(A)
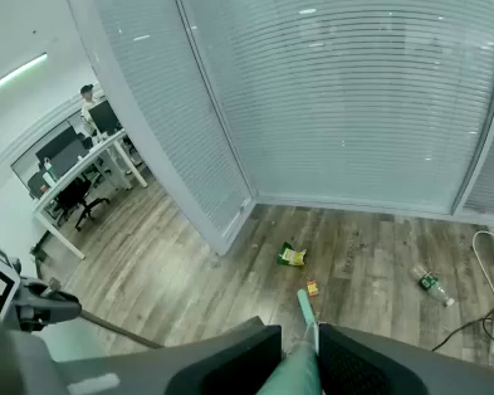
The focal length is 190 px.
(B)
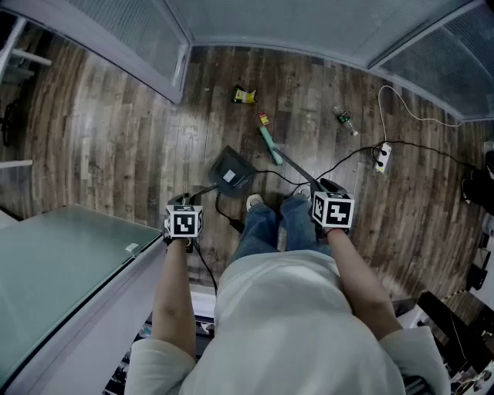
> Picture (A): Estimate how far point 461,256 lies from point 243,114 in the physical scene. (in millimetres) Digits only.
1307
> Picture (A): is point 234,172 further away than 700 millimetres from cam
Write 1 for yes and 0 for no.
1
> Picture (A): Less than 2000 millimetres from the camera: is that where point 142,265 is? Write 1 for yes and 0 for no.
1
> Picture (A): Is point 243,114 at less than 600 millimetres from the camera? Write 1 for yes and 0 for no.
0
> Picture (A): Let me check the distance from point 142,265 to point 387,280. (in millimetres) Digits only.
1547
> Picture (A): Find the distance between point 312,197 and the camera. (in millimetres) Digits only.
1115
